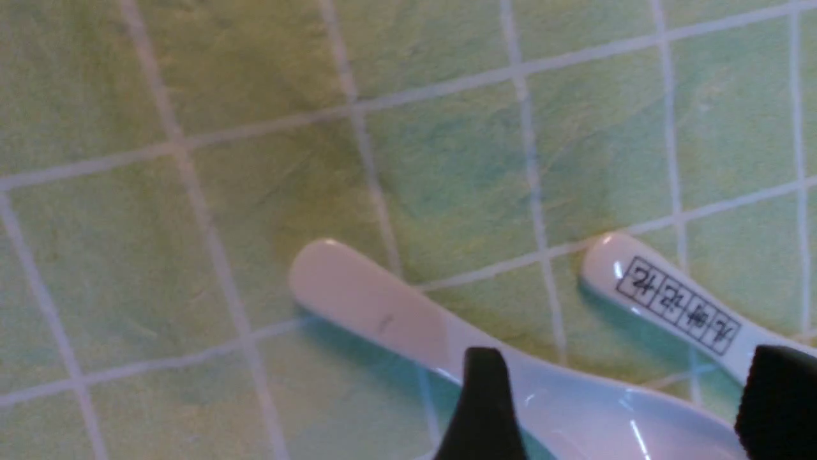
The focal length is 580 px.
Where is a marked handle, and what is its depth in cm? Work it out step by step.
Pixel: (676, 300)
Opposite edges: (673, 335), (702, 288)
Size in the image = √((702 − 673)² + (335 − 288)²) = 55 px
True size ≈ 1.5 cm
Depth = focal length × true size ÷ size in the image = 580 × 1.5 ÷ 55 = 15.8 cm
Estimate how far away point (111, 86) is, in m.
0.120
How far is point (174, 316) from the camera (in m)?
0.132
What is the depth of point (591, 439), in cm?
15.7
